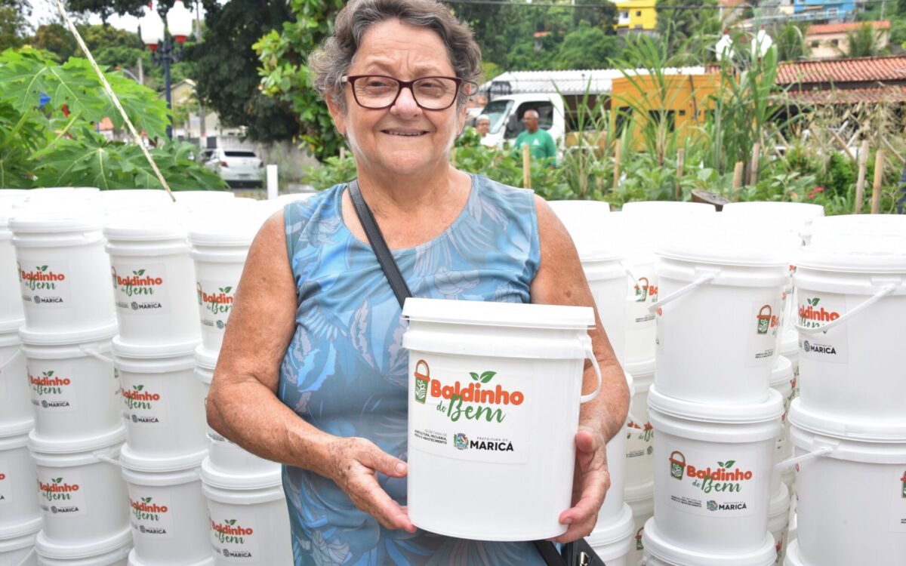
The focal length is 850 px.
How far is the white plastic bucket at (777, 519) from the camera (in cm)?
299.6
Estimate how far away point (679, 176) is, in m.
5.656
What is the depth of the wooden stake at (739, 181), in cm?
551.2
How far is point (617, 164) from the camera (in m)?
6.078
